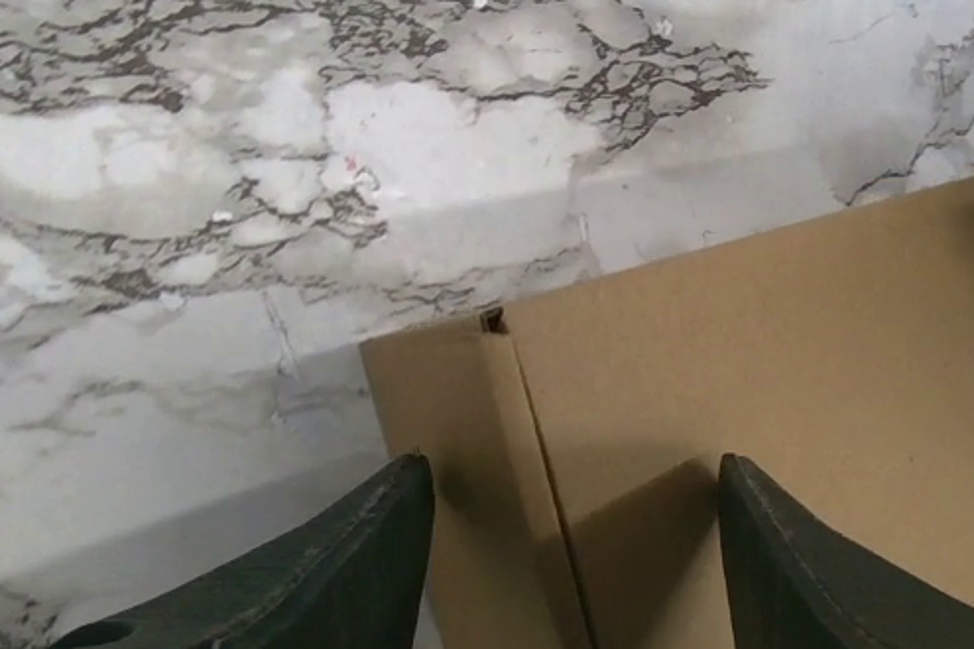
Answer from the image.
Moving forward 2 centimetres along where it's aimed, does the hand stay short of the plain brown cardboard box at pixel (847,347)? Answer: Yes
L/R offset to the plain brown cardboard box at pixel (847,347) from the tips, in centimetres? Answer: 5.5 centimetres right
